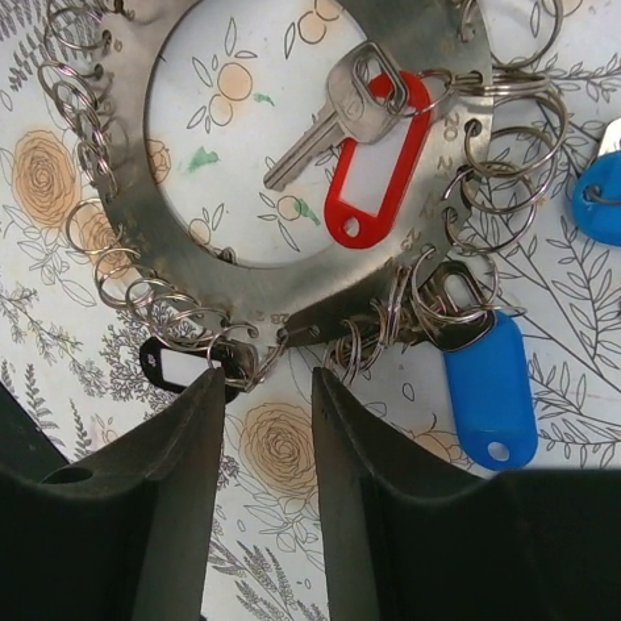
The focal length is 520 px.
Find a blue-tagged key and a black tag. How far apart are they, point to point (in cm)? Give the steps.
Blue-tagged key: at (486, 372), depth ≈ 14.5 cm
Black tag: at (184, 366), depth ≈ 20.1 cm
Gap across the image ≈ 9.4 cm
Depth gap = 20.1 − 14.5 = 5.6 cm
Distance = √(gap across the image² + depth gap²) = √(9.4² + 5.6²) = 10.9 cm
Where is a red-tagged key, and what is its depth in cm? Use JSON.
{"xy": [357, 226], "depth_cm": 15.1}
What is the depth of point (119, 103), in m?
0.183
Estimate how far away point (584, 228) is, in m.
0.124
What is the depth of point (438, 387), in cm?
15.8
